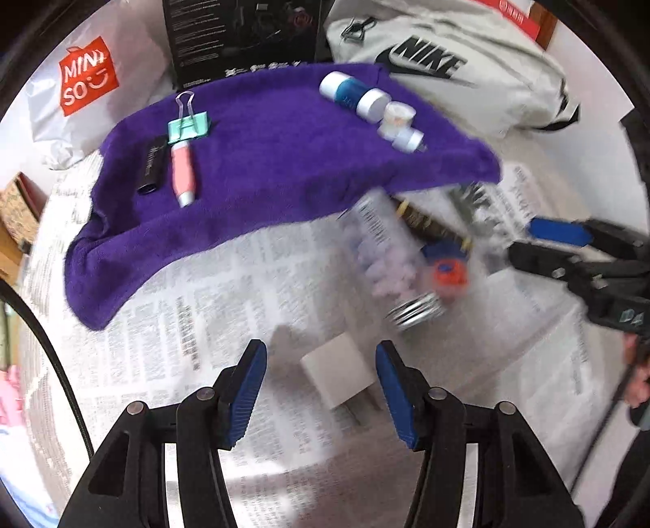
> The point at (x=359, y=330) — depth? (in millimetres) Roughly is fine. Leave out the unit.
141
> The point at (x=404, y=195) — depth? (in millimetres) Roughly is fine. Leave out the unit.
184
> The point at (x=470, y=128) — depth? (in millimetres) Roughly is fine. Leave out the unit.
258
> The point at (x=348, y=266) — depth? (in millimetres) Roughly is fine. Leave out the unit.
157
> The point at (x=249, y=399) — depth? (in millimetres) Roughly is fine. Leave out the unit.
87
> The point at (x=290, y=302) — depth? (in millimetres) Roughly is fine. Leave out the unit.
145
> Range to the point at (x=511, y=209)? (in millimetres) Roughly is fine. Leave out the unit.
193
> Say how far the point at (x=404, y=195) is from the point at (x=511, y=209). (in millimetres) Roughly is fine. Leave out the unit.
129
